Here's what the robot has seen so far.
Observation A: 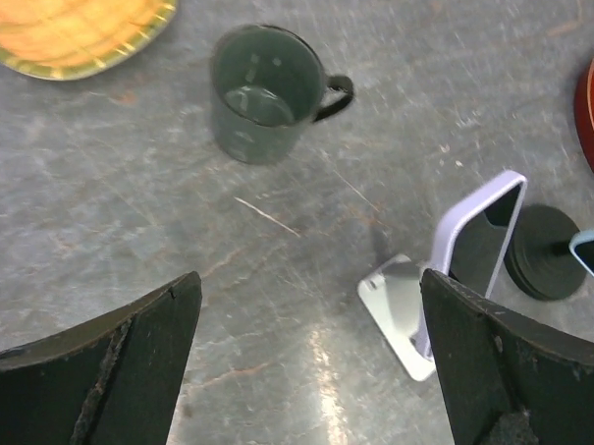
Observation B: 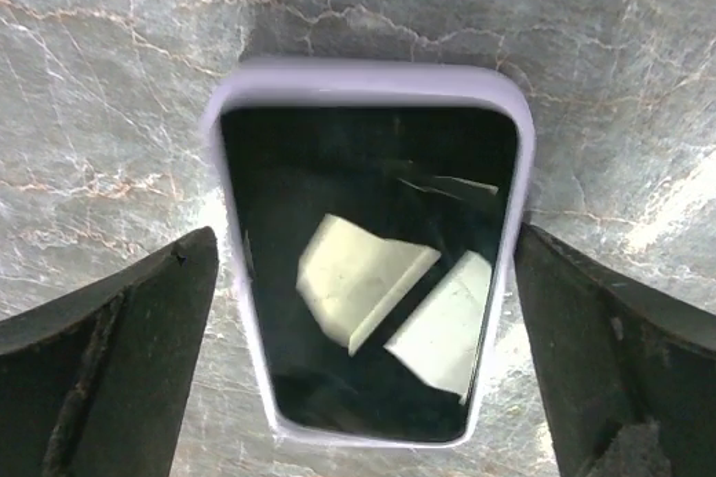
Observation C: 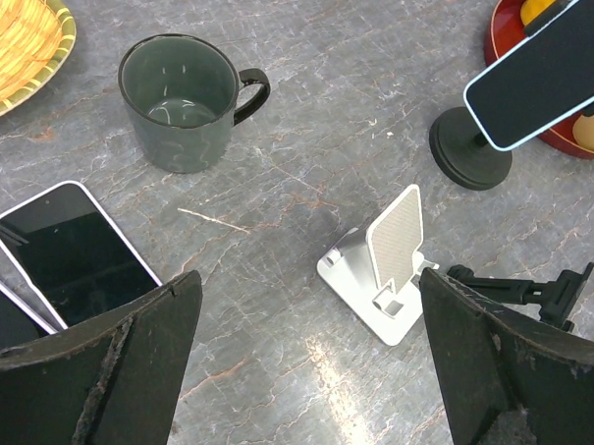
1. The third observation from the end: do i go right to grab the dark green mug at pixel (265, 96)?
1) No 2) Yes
1) No
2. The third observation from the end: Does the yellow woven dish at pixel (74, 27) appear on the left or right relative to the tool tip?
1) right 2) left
2) left
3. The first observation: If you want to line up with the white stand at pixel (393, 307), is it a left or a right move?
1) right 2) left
1) right
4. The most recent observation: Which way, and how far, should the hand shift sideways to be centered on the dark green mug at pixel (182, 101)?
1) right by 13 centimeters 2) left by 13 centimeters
2) left by 13 centimeters
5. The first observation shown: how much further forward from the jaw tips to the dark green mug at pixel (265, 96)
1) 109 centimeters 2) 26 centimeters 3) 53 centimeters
2) 26 centimeters
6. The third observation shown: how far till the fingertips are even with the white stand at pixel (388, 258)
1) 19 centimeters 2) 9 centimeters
2) 9 centimeters
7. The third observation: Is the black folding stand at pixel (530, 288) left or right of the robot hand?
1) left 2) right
2) right
